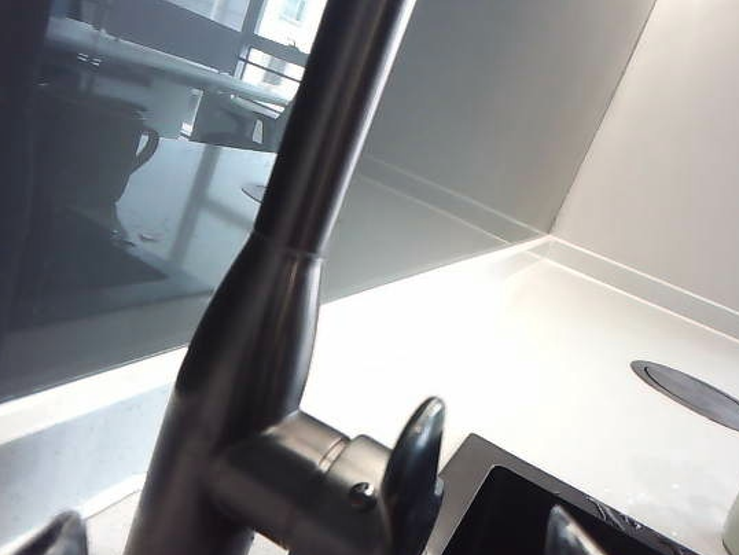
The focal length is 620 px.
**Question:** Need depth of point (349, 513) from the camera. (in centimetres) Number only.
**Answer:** 17.4

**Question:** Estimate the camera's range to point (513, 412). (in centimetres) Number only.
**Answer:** 50.7

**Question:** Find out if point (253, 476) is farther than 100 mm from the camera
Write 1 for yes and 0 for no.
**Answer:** 1

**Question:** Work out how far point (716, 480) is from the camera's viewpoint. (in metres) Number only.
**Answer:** 0.516

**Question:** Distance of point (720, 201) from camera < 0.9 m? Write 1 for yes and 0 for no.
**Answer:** 0

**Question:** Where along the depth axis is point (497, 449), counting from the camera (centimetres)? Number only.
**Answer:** 42.0

